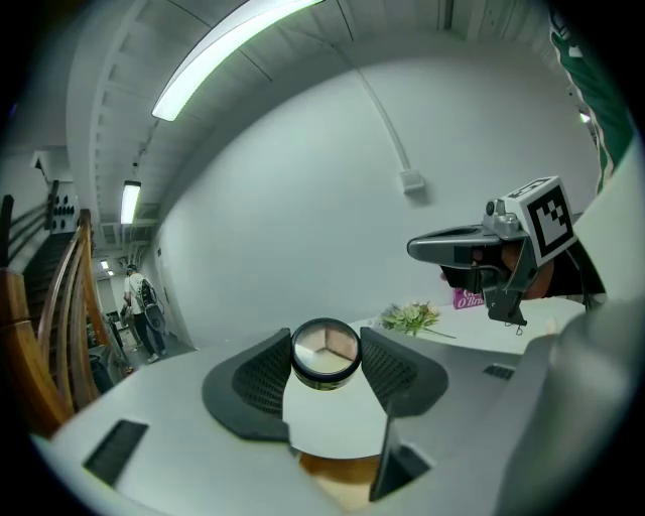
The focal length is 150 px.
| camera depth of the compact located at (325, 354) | 8.9 cm |
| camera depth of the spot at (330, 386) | 8.0 cm |
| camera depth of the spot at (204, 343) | 164.9 cm |
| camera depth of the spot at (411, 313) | 53.5 cm |
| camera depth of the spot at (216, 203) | 108.6 cm |
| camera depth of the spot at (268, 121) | 80.1 cm |
